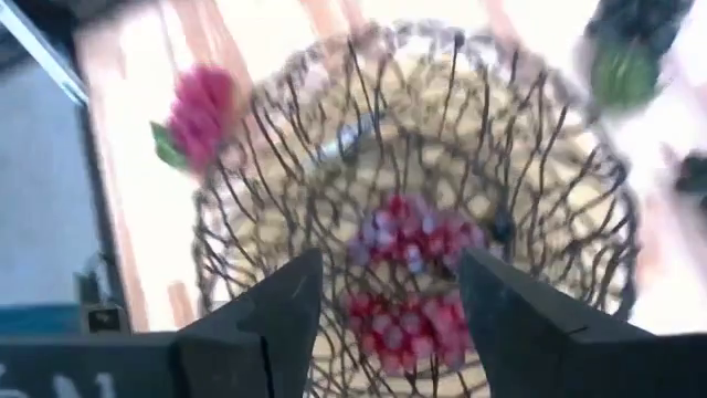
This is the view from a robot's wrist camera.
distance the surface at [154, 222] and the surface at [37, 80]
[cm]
My estimate is 32 cm.
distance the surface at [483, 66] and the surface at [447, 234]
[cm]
My estimate is 14 cm.
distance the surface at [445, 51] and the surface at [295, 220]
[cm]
My estimate is 21 cm.
